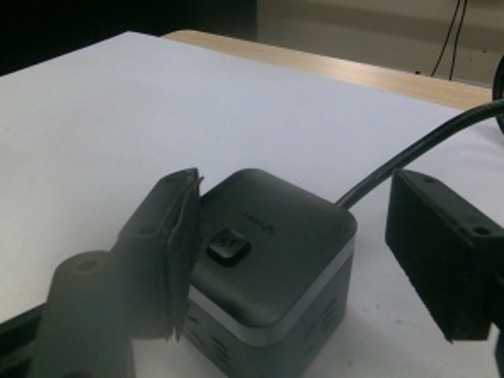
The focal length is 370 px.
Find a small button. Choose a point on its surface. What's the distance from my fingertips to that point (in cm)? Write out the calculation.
Where the fingertips would meet: at (290, 194), depth ≈ 11.2 cm
Small button: at (229, 247), depth ≈ 12.5 cm
Ahead = object depth - fingertip depth = 12.5 - 11.2 = 1.3 cm
Right of the fingertips ≈ -2.0 cm
Down from the fingertips ≈ 1.9 cm
Straight-line distance = √(ahead² + right² + down²) = √(1.3² + (-2.0)² + 1.9²) = 3.0 cm
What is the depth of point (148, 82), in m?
0.392
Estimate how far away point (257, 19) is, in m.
1.606
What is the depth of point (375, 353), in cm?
15.4
